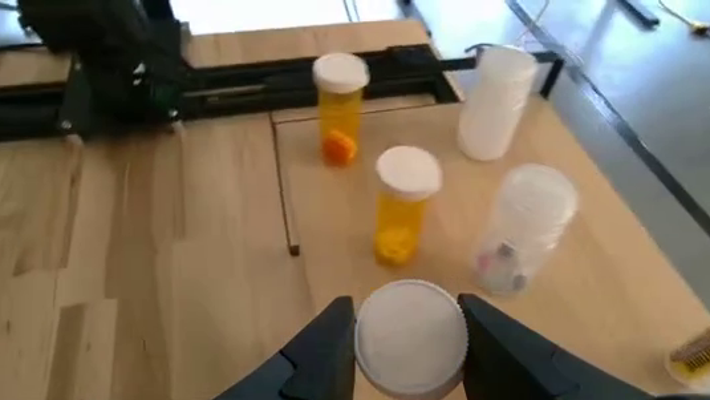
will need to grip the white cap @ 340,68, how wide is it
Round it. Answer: 3cm
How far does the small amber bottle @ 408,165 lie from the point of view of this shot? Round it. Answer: 18cm
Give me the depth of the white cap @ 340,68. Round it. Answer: 22cm
